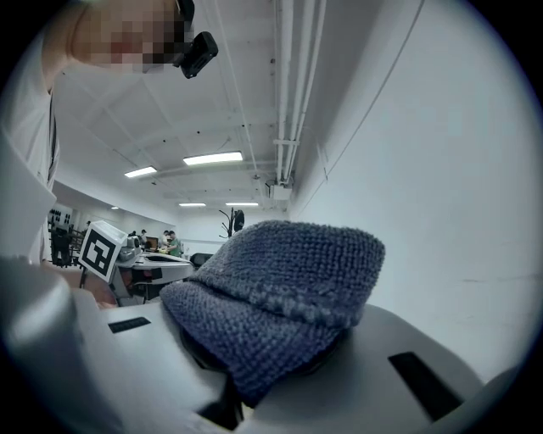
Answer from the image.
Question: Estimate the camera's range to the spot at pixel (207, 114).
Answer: ~2.00 metres

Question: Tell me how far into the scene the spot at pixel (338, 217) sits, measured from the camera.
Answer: ~1.34 metres

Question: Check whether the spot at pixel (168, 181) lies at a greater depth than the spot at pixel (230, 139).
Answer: yep

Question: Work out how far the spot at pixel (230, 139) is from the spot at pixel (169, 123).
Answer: ~1.59 metres

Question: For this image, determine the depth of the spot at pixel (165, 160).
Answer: ~3.10 metres

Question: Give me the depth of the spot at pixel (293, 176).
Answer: ~3.68 metres

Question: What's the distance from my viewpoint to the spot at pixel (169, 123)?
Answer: ~2.01 metres

